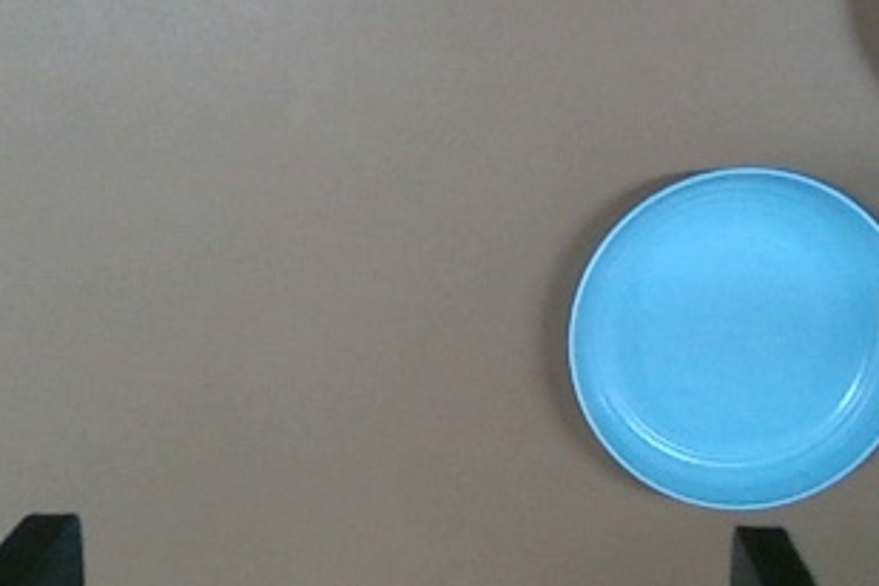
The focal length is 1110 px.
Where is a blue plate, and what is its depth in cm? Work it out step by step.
Position in the image: (743, 314)
Edges: (620, 463), (867, 216)
Apparent size = sqrt((867 - 620)**2 + (463 - 216)**2) = 349 px
Actual size ~ 19.9 cm
Distance = focal length * actual size / apparent size = 1110 * 19.9 / 349 = 63.3 cm
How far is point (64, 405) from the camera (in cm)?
65.6
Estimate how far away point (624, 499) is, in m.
0.66
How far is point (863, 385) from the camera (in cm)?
63.5
